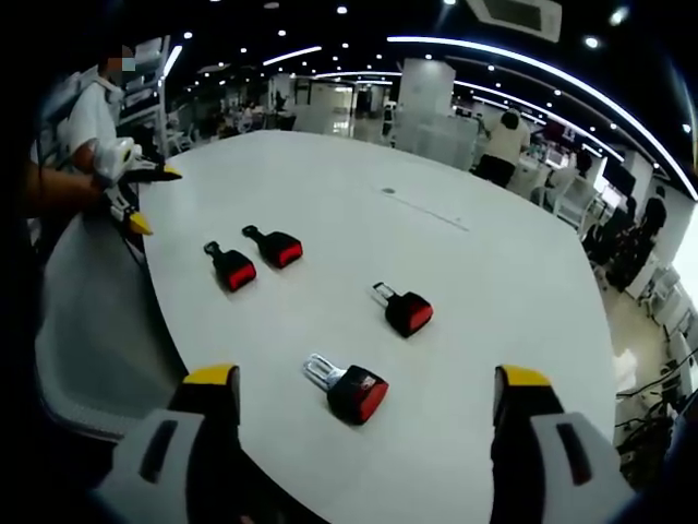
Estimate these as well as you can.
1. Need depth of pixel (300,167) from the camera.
roughly 0.758 meters
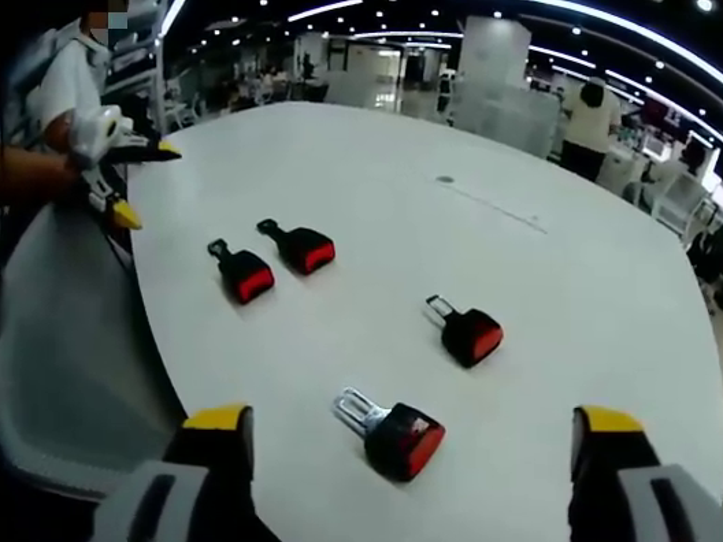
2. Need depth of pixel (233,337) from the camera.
roughly 0.280 meters
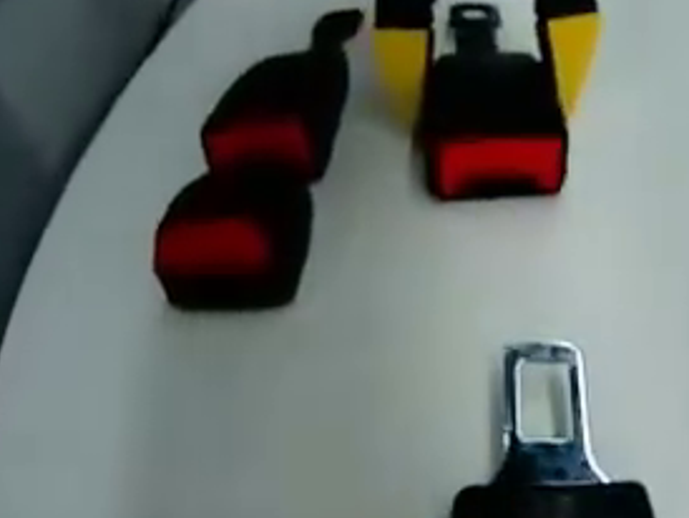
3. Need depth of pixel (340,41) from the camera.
roughly 0.283 meters
